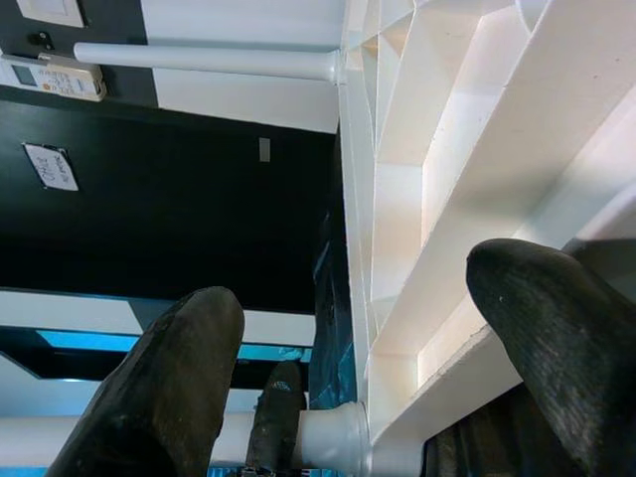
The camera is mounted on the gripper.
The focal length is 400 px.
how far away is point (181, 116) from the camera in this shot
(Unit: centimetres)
91.1 centimetres
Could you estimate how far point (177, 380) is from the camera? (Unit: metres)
0.069 metres
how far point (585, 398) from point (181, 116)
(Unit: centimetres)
96.4 centimetres
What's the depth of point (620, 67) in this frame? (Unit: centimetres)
8.8 centimetres
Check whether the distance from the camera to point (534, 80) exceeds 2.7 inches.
Yes
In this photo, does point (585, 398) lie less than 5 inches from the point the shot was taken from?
Yes
